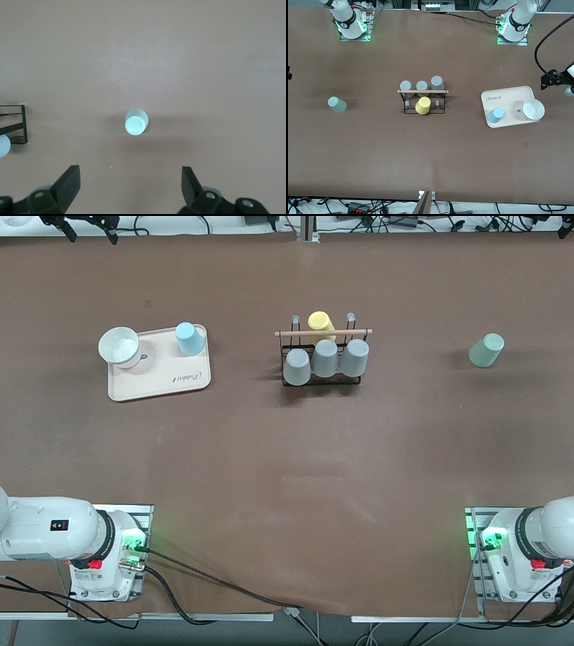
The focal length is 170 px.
end effector to the mint green cup at (136,123) axial (centimetres) = 31.2
